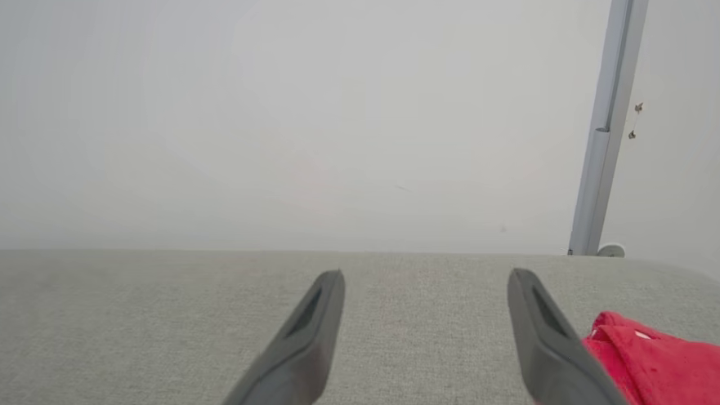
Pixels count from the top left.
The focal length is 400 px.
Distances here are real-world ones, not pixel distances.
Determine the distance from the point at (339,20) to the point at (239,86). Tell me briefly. Roughly 155 mm.
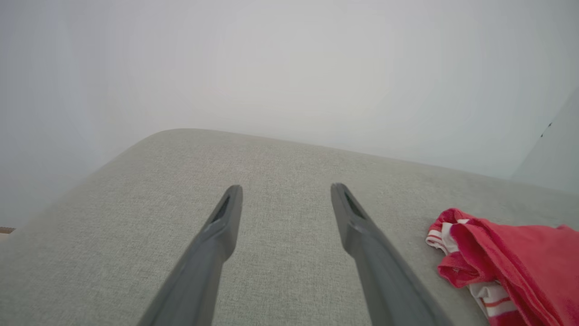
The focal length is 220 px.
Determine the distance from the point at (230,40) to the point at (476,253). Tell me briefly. Roughly 578 mm.
